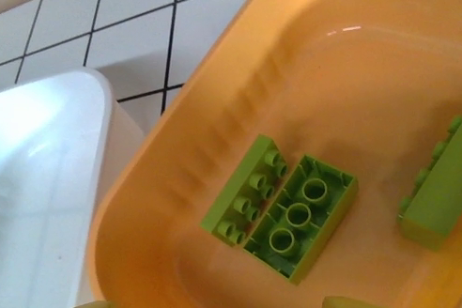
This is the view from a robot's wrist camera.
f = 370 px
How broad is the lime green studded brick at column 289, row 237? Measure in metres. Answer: I'd put it at 0.035 metres.
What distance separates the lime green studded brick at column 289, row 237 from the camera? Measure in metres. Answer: Estimated at 0.198 metres.
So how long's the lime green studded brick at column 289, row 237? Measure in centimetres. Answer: Around 6.2 centimetres, longest side.
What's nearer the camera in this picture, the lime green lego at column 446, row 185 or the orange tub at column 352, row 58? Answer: That's the lime green lego.
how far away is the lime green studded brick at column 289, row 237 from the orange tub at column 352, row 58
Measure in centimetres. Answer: The distance is about 12.9 centimetres.
